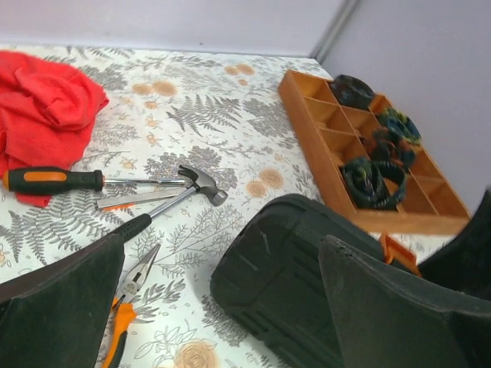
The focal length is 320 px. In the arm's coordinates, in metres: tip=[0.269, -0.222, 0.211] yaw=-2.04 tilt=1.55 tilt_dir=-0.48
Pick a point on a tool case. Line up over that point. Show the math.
Tool case: at (267, 285)
Spot straight below the gripper: (145, 350)
Offset right in the image: about 0.088 m
Offset up in the image: about 0.043 m
Image right, in the arm's axes = (cos(yaw), sin(yaw)) = (cos(-2.04), sin(-2.04)) = (-0.452, -0.892)
Image up, in the arm's axes = (-sin(yaw), cos(yaw)) = (0.892, -0.452)
Move = offset right * image right + offset up * image up = 0.088 * (-0.452, -0.892) + 0.043 * (0.892, -0.452) = (-0.001, -0.098) m
Goal = tip + move = (0.269, -0.222) + (-0.001, -0.098) = (0.268, -0.320) m
Length of the move = sqrt((-0.001)^2 + (-0.098)^2) = 0.098 m
Lined up already (within 0.02 m)? 0.098 >= 0.02, so no
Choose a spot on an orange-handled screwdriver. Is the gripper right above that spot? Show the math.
Orange-handled screwdriver: at (37, 181)
Spot straight below the gripper: (145, 350)
Offset right in the image: about -0.136 m
Offset up in the image: about 0.145 m
Image right, in the arm's axes = (cos(yaw), sin(yaw)) = (cos(-2.04), sin(-2.04)) = (-0.452, -0.892)
Image up, in the arm's axes = (-sin(yaw), cos(yaw)) = (0.892, -0.452)
Move = offset right * image right + offset up * image up = -0.136 * (-0.452, -0.892) + 0.145 * (0.892, -0.452) = (0.191, 0.056) m
Goal = tip + move = (0.269, -0.222) + (0.191, 0.056) = (0.460, -0.166) m
Length of the move = sqrt(0.191^2 + 0.056^2) = 0.199 m
Lined up (within 0.02 m)? 0.199 >= 0.02, so no
